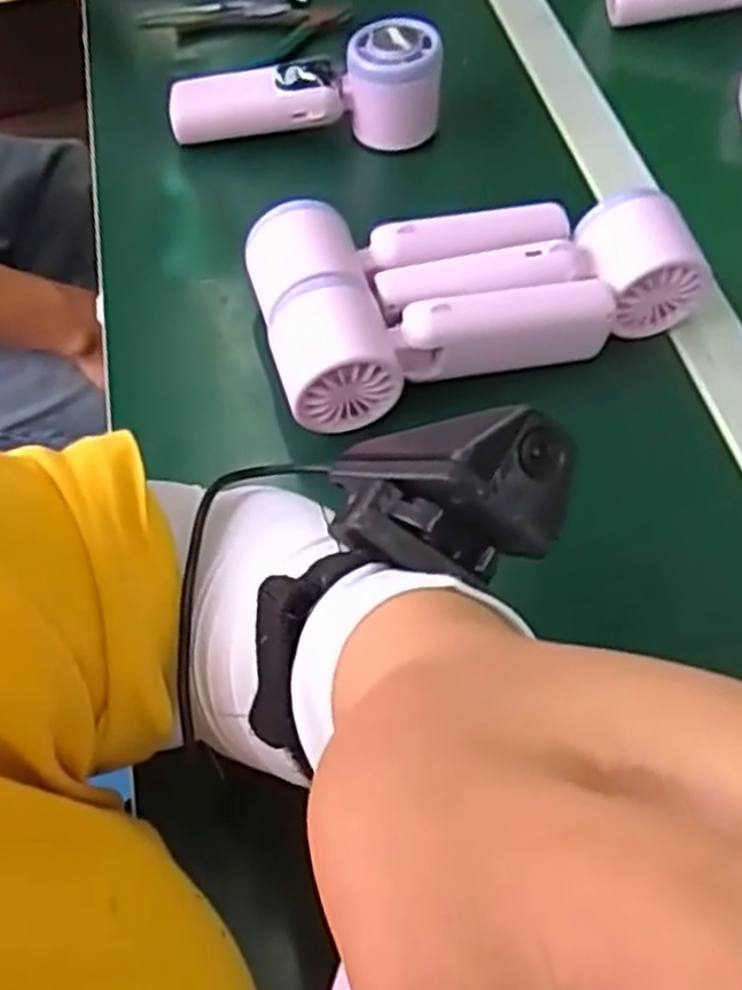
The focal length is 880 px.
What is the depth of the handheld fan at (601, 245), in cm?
45.3
